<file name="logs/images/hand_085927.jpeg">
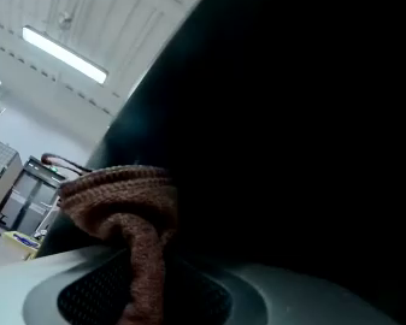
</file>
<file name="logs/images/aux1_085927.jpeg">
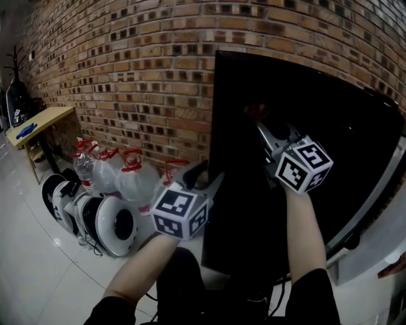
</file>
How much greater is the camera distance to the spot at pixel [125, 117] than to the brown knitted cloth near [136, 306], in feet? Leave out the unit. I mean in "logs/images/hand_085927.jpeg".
0.2
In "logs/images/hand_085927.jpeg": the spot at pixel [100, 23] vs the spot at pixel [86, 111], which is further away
spot at pixel [86, 111]
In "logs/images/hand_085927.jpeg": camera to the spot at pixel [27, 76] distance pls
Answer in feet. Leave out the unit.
5.9
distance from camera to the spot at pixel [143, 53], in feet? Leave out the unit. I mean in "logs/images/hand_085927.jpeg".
5.9
